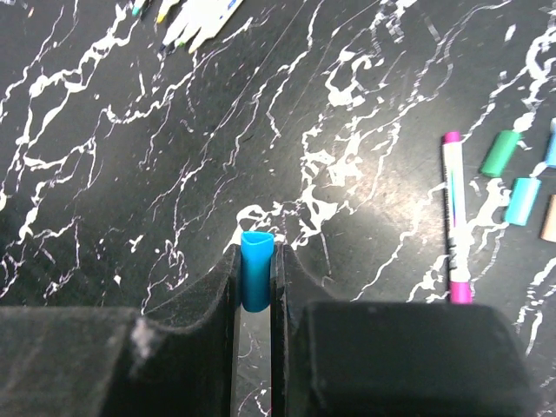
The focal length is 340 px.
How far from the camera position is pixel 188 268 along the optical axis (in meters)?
0.267

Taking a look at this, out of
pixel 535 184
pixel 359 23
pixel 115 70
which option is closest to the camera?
pixel 535 184

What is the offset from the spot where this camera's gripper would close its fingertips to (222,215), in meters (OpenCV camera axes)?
(-0.034, -0.014, 0.112)

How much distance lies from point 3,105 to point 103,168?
4.45 inches

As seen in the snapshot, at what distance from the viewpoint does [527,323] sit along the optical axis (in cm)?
22.6

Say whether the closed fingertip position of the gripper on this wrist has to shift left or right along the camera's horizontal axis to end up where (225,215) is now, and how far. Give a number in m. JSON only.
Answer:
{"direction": "left", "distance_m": 0.032}

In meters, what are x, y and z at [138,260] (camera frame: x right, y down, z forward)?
(-0.113, 0.039, 0.274)

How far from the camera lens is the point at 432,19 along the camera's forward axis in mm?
234

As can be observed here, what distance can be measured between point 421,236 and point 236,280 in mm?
177

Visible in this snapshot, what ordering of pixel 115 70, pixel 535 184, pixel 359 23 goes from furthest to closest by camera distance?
pixel 115 70
pixel 359 23
pixel 535 184

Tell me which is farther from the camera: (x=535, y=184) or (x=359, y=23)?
(x=359, y=23)

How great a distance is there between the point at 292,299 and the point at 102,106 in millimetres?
267

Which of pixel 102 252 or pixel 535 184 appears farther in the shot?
pixel 102 252

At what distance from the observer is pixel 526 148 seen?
22.5 cm

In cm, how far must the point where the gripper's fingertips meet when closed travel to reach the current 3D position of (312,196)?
10.9

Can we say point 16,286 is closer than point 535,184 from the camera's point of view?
No

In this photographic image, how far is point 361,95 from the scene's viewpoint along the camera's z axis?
243 mm

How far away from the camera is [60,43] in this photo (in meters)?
0.284

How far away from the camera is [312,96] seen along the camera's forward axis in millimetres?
249

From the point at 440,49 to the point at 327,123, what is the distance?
3.60 inches

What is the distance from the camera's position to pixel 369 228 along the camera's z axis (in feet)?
0.796

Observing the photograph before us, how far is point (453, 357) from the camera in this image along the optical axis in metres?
0.031

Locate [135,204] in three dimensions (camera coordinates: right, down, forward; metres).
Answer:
(-0.115, -0.006, 0.274)

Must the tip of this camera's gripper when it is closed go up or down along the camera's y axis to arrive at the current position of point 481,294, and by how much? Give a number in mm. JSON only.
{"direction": "down", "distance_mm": 39}

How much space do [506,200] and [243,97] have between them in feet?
0.649

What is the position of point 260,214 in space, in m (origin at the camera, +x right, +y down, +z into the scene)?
(-0.014, 0.002, 0.256)

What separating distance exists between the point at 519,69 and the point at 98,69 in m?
0.314
